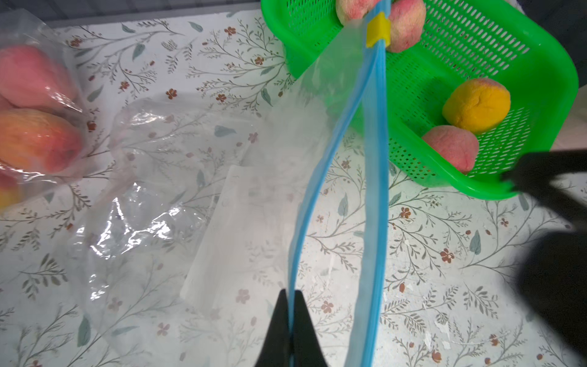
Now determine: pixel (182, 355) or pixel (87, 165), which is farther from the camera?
Pixel (87, 165)

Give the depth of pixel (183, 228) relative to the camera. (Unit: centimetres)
Approximately 26.7 centimeters

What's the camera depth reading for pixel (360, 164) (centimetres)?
Approximately 31.1 centimeters

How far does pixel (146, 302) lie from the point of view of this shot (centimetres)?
Approximately 24.2 centimeters

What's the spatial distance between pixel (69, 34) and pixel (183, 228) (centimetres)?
Approximately 35.4 centimeters

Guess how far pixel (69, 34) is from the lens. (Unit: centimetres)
Approximately 32.6 centimeters

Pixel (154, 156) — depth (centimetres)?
Approximately 28.7 centimeters

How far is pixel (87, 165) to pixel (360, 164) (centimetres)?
Approximately 38.1 centimeters

